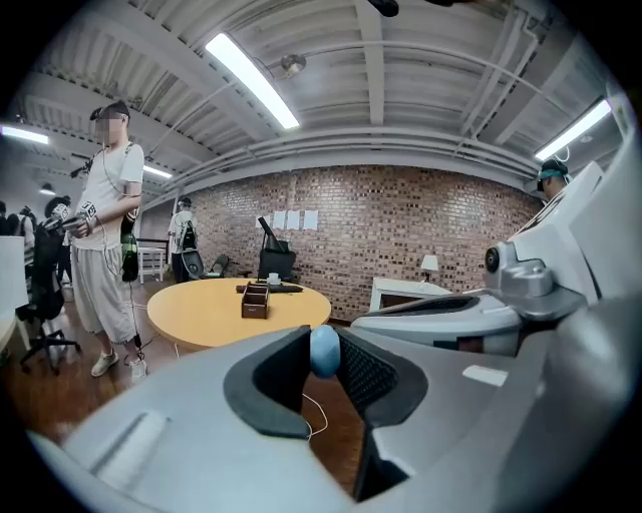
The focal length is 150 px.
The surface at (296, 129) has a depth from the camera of 2.09 metres.
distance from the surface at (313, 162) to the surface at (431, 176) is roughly 1.86 metres
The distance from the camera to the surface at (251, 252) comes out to 2.62 metres.
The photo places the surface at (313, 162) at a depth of 2.29 metres.
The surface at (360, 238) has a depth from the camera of 2.08 metres.
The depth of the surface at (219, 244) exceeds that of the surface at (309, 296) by 1.91 metres.
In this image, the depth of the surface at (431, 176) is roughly 1.79 metres.
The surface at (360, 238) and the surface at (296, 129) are 2.09 metres apart.
